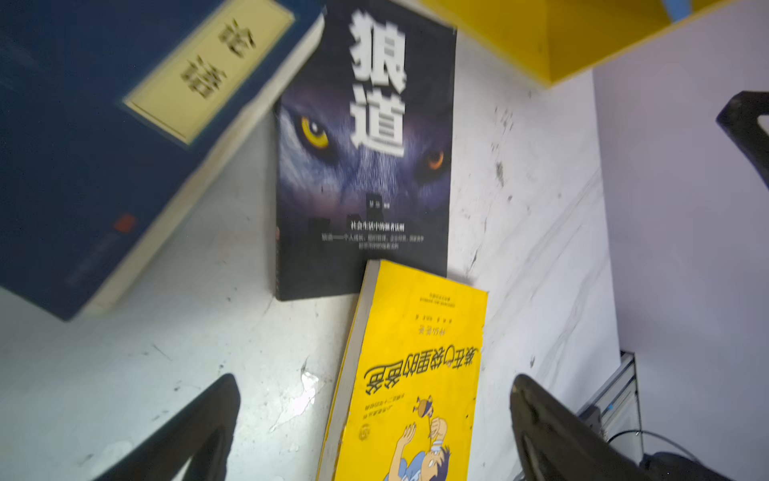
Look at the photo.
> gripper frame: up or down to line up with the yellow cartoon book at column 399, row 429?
Down.
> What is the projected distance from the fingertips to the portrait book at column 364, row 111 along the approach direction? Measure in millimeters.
156mm.
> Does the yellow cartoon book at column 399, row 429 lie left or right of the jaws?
Right.
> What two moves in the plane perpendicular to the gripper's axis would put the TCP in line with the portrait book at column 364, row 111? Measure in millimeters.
7mm left, 76mm up.
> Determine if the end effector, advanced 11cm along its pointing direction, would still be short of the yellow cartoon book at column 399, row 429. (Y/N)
N.
